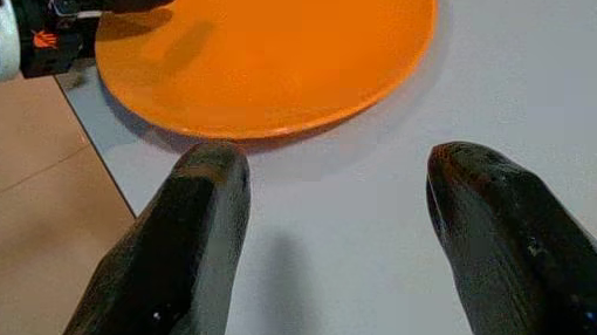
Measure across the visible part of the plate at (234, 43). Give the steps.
True size ≈ 20.6 cm
Edge pixels: (96, 43), (429, 43)
Size in pixels = 429 - 96 = 333 px
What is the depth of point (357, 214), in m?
0.21
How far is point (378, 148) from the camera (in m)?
0.23
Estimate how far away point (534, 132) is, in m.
0.23
